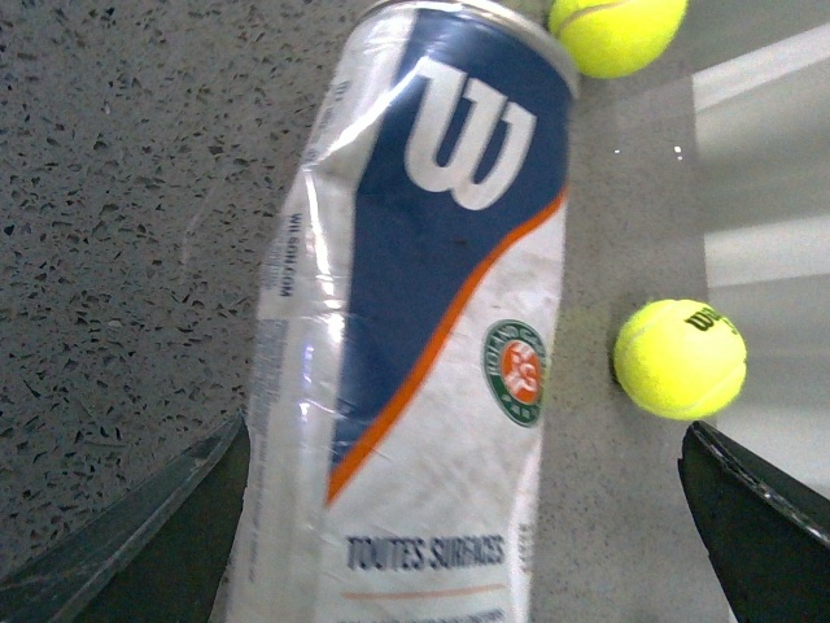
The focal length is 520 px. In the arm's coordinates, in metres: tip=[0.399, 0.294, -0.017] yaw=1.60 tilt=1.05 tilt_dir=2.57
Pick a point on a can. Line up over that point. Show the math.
Can: pixel (410, 292)
Spot straight below the gripper: (402, 435)
Offset right in the image ~ -0.001 m
Offset up in the image ~ 0.031 m
Image right, in the arm's axes = (cos(yaw), sin(yaw)) = (cos(1.60), sin(1.60)) = (-0.029, 1.000)
Image up, in the arm's axes = (-sin(yaw), cos(yaw)) = (-1.000, -0.029)
Move = offset right * image right + offset up * image up = -0.001 * (-0.029, 1.000) + 0.031 * (-1.000, -0.029) = (-0.031, -0.002) m
Goal = tip + move = (0.399, 0.294) + (-0.031, -0.002) = (0.368, 0.292) m
Distance to move = sqrt((-0.031)**2 + (-0.002)**2) = 0.031 m
Lined up already (within 0.02 m)? 0.031 >= 0.02, so no
